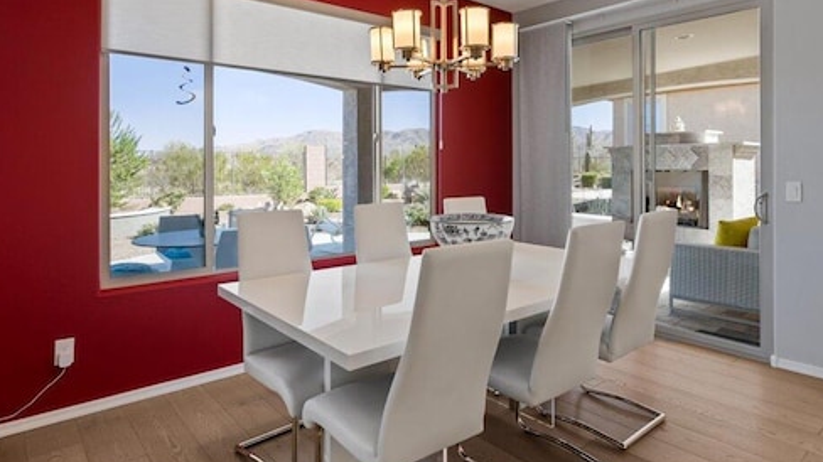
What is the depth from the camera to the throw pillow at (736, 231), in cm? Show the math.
Opposite edges: (716, 225), (758, 225)
Actual span parallel to the image plane ≈ 28.3 cm
Span in pixels = 758 - 716 = 42 px
Focal length ≈ 530 px
Distance = focal length * actual span / span in pixels = 530 * 28.3 / 42 = 357.1 cm
